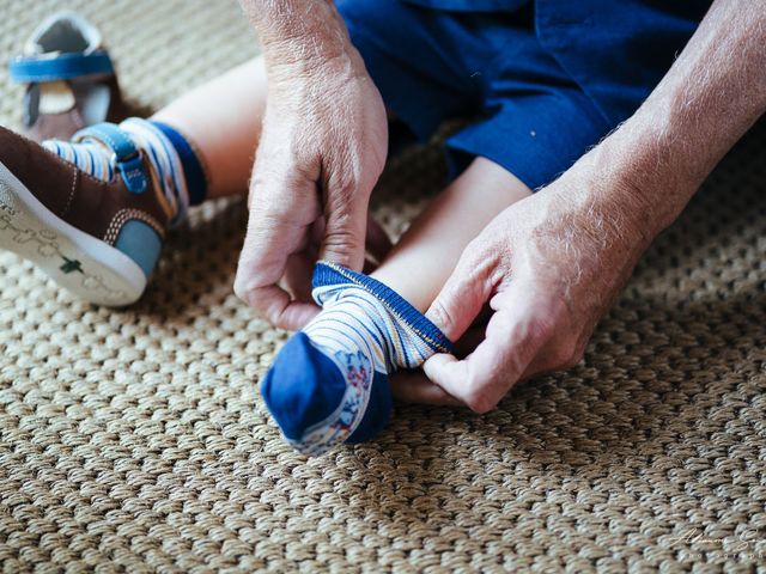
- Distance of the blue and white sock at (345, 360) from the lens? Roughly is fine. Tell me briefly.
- Maybe 607 millimeters.
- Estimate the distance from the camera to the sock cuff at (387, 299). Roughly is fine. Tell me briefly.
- 648 millimeters from the camera.
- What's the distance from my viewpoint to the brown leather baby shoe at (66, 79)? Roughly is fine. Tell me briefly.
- Roughly 806 millimeters.
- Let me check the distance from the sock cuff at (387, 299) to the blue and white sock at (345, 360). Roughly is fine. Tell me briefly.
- Best guess: 55 millimeters.
